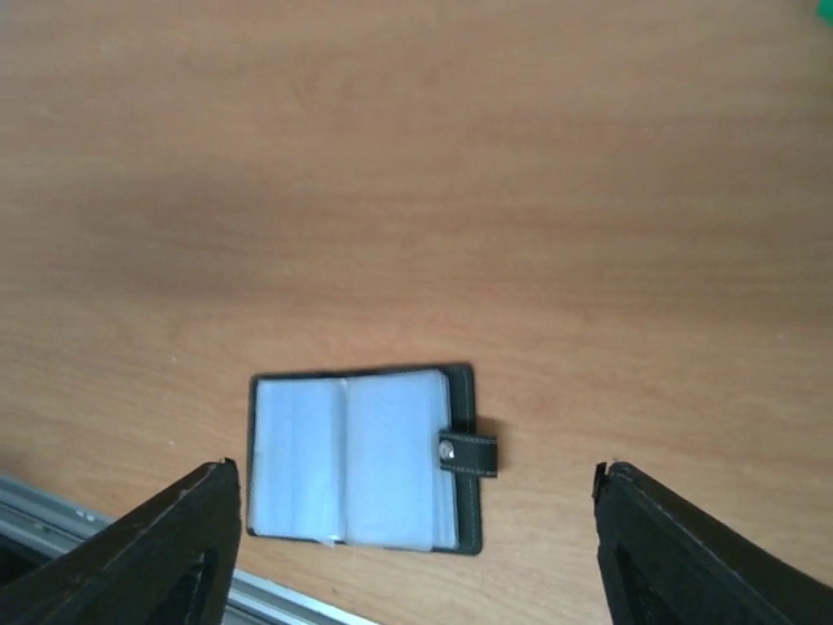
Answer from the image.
> For the card holder at (368, 456), what's the left/right correction for the gripper? Round it.
1 inch to the left.
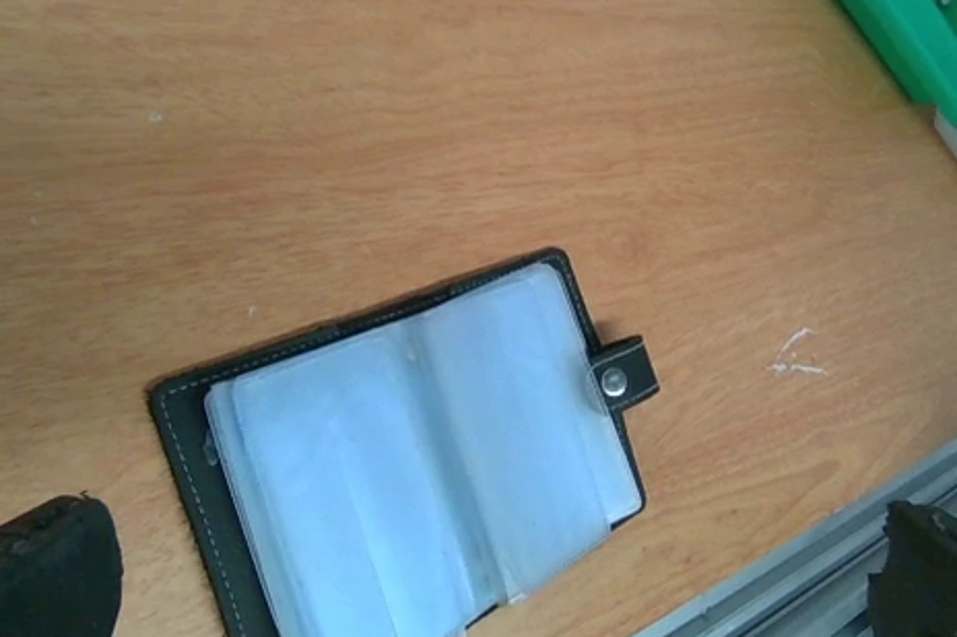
> For the card holder at (401, 464), what's the left/right correction for the gripper? Round it.
1 inch to the left.
